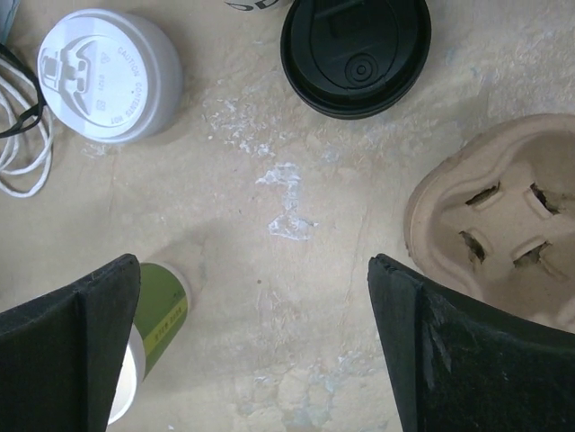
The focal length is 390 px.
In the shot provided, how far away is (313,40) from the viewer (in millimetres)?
232

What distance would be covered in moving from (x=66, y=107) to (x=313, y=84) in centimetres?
16.9

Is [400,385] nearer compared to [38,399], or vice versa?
[38,399]

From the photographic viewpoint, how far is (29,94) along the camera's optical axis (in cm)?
31.5

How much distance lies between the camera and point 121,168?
1.025ft

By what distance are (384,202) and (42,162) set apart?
0.287 m

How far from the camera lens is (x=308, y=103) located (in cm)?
24.8

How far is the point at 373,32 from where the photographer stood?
22.6 cm

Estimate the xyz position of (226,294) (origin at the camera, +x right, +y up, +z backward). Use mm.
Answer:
(-50, -64, -316)

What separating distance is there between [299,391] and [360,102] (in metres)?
0.231

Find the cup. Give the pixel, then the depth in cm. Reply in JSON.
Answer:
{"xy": [161, 310], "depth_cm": 26.4}

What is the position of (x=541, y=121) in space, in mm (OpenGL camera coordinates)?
(118, 44, -191)

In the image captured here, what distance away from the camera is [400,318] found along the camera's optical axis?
0.393ft

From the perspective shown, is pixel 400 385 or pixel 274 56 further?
pixel 274 56

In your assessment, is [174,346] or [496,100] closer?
[496,100]

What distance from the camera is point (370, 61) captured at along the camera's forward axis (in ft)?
0.754

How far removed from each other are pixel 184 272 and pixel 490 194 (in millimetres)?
229

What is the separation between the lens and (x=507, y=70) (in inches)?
9.93
